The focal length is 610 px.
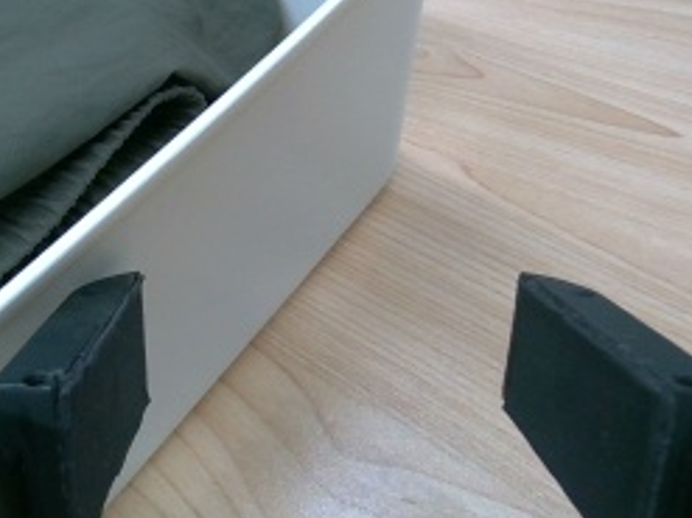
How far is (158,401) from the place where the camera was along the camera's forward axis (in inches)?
5.57

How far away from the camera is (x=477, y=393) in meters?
0.168

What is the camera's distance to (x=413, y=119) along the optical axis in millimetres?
237

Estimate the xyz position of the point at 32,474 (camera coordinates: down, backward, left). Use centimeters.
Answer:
(2.3, -6.1, 3.4)

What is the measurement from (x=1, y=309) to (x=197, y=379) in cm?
8.8

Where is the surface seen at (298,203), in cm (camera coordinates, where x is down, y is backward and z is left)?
(-1.5, -15.9, 1.3)

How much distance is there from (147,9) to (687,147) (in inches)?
7.42

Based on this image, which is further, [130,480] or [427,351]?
[427,351]

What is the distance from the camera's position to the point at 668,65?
0.823 ft

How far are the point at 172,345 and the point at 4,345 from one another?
5.4cm

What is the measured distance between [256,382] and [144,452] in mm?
36

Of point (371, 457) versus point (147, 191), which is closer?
point (147, 191)

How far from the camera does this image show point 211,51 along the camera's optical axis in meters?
0.199

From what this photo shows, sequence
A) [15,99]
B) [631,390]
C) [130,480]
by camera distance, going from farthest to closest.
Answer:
[15,99]
[130,480]
[631,390]

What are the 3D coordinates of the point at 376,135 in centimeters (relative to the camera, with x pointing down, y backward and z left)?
(-3.7, -18.5, -0.8)

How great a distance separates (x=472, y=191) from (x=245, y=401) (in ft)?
0.343

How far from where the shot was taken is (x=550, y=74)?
0.821 feet

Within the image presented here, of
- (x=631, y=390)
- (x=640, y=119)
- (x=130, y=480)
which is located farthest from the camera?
(x=640, y=119)

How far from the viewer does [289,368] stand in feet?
0.569

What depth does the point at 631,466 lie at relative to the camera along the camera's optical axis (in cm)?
7.6

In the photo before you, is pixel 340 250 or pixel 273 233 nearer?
pixel 273 233

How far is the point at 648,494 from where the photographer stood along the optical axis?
0.242 ft

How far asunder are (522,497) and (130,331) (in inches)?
4.38
